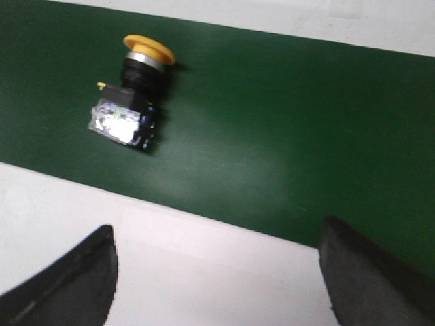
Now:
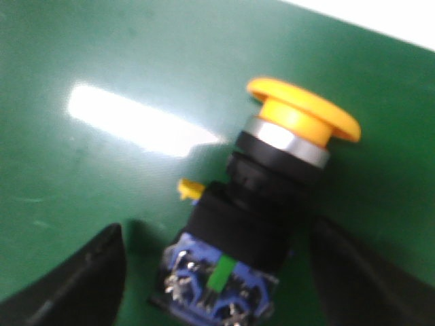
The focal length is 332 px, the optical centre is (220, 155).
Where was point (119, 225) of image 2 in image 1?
on the gripper
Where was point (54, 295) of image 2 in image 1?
on the gripper
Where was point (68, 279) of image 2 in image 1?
on the gripper
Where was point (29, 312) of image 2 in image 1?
on the gripper
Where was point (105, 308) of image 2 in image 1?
on the gripper
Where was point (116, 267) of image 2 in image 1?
on the gripper
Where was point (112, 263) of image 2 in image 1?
on the gripper
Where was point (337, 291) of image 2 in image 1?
on the gripper
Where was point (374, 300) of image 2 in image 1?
on the gripper
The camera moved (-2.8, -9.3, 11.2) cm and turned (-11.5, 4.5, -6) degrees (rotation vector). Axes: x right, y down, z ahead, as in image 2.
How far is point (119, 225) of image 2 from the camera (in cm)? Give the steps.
Same point in image 1: it moves with the camera, so can't triangulate
Depth ≈ 11.2 cm
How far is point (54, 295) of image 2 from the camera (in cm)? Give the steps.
Same point in image 1: it moves with the camera, so can't triangulate
Depth ≈ 7.3 cm
